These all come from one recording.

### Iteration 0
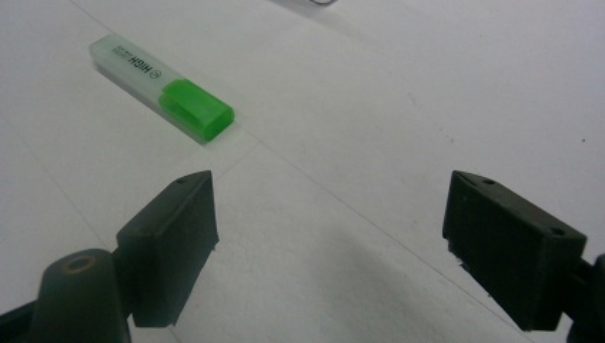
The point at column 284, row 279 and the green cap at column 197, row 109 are ten centimetres apart.
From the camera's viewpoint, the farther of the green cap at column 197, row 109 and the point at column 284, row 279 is the green cap at column 197, row 109.
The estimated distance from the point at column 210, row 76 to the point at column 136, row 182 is nine centimetres.
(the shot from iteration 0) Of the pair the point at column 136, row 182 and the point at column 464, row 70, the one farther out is the point at column 464, row 70.

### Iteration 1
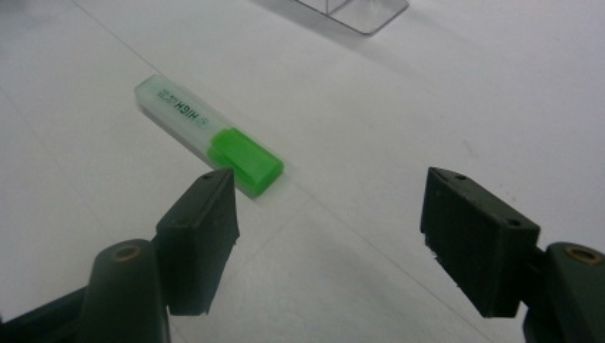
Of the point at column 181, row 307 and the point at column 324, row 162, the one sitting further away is the point at column 324, row 162.
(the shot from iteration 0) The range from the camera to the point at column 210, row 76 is twenty-one centimetres.
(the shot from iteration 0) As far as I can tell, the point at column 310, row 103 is nineteen centimetres from the camera.

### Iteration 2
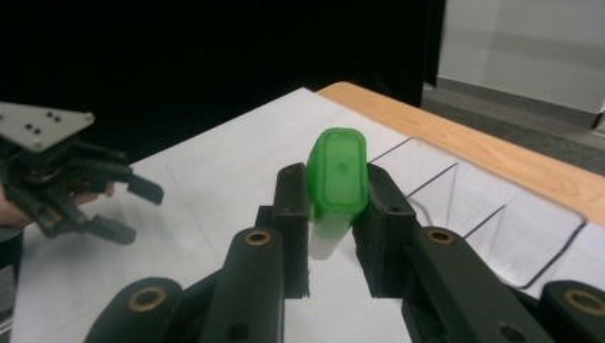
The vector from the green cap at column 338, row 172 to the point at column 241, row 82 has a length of ninety-nine centimetres.
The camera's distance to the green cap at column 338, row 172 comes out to nine centimetres.
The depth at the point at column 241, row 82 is one hundred one centimetres.
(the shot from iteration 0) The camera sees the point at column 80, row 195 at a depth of sixteen centimetres.

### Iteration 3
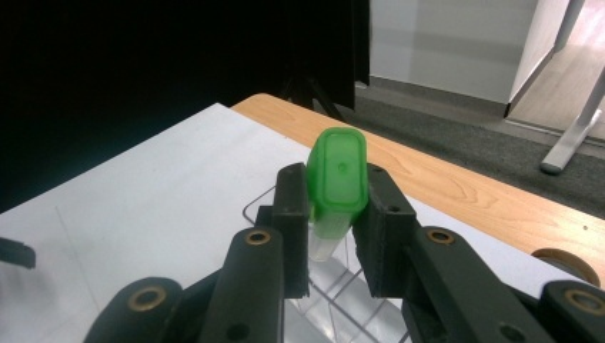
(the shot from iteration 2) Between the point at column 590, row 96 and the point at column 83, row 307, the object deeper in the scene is the point at column 590, row 96.
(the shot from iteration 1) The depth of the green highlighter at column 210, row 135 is eighteen centimetres.

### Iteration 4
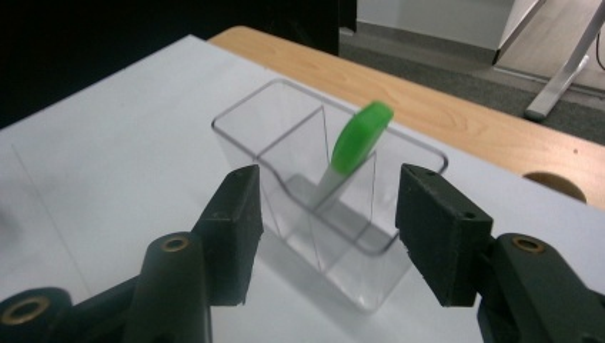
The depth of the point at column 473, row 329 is nineteen centimetres.
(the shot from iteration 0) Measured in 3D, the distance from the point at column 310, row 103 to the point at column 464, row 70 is eleven centimetres.
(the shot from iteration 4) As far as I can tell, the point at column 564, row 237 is twenty-two centimetres from the camera.
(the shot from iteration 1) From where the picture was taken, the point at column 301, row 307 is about fifteen centimetres away.
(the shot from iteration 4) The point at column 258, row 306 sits twenty-one centimetres from the camera.
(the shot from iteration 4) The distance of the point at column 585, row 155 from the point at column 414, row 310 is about twenty-three centimetres.
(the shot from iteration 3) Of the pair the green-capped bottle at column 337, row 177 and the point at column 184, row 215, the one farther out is the point at column 184, row 215.
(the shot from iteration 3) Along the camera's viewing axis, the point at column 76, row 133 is eighty centimetres out.
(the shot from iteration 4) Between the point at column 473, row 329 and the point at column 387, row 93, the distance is twenty-eight centimetres.
